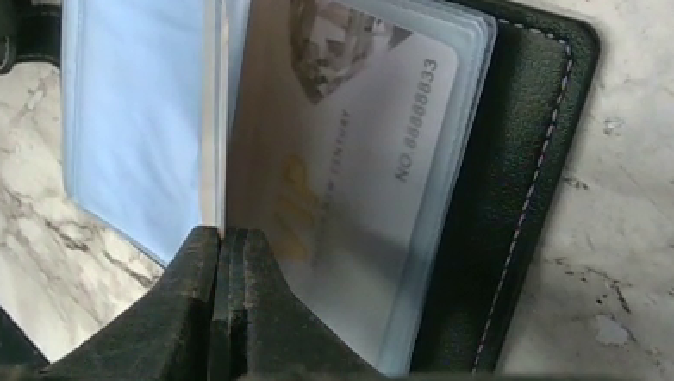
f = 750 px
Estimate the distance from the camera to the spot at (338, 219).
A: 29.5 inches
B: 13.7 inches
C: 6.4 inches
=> C
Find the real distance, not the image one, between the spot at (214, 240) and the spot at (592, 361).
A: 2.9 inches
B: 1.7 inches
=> A
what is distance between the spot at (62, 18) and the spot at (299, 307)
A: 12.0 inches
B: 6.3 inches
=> B
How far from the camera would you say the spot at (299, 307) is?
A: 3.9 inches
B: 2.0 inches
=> A
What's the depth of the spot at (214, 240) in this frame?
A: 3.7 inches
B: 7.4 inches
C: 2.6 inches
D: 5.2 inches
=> D
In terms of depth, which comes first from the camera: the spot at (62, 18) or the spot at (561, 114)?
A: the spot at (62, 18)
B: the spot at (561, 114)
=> B
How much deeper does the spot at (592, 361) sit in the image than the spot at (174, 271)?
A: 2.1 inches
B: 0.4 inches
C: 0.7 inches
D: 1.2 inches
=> D
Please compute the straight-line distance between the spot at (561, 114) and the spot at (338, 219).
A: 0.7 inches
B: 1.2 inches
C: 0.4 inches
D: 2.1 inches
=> D
